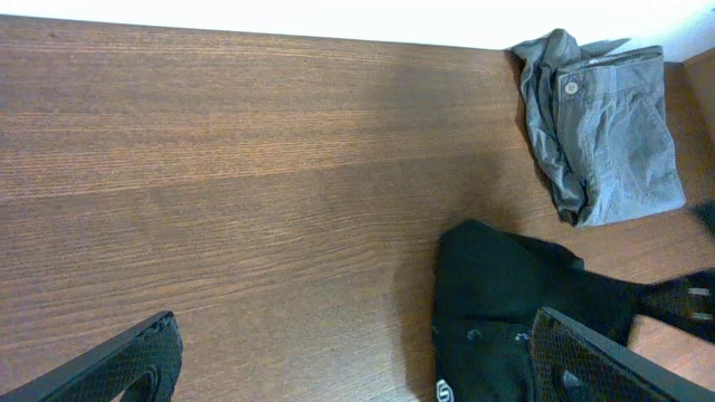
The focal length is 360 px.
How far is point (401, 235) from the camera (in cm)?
38.4
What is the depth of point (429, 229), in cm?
39.9
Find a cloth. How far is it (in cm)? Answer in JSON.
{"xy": [592, 93], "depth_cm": 46.6}
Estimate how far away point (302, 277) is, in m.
0.331
